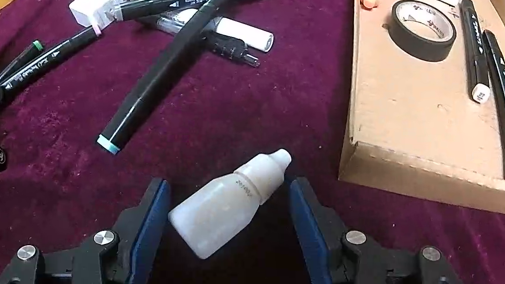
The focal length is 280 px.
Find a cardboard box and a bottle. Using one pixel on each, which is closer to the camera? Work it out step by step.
Cardboard box: pixel (419, 137), depth ≈ 13.2 cm
Bottle: pixel (223, 207), depth ≈ 9.9 cm
Compare the depths: 9.9 < 13.2
Closer: bottle
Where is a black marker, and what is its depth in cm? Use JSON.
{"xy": [146, 94], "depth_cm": 15.8}
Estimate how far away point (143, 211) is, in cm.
8.9
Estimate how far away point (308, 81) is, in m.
0.169
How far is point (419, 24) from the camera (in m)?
0.182
